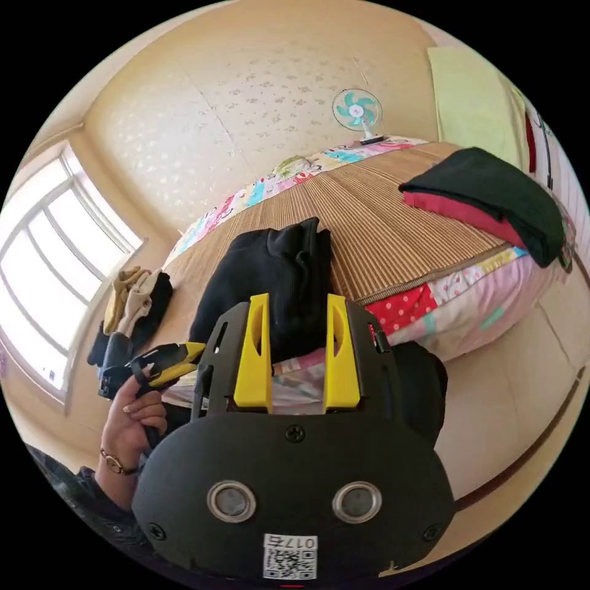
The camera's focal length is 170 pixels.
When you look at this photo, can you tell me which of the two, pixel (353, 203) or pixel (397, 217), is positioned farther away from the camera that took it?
pixel (353, 203)

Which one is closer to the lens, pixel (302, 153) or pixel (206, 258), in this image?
pixel (206, 258)

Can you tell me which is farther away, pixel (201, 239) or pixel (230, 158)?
pixel (230, 158)

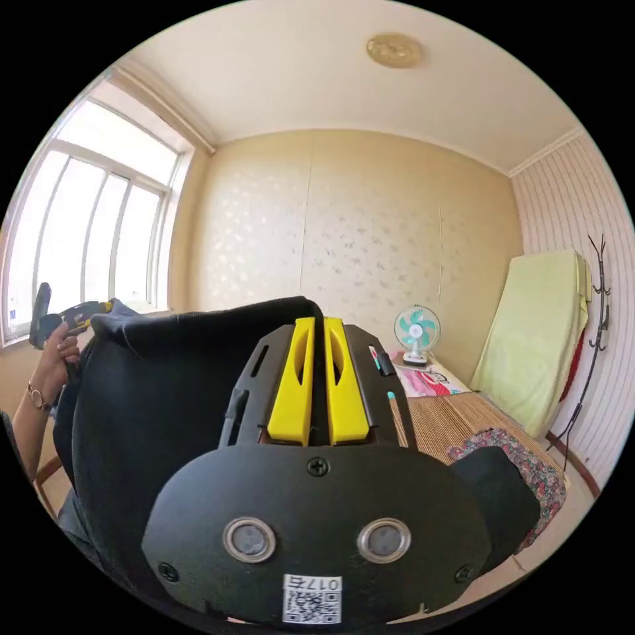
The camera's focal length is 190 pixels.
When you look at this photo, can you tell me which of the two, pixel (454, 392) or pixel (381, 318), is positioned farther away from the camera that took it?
pixel (381, 318)

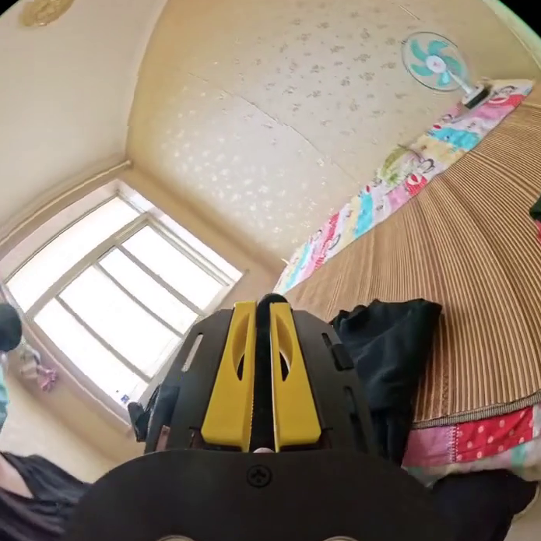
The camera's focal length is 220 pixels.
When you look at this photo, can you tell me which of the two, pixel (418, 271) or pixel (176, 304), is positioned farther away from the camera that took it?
pixel (176, 304)

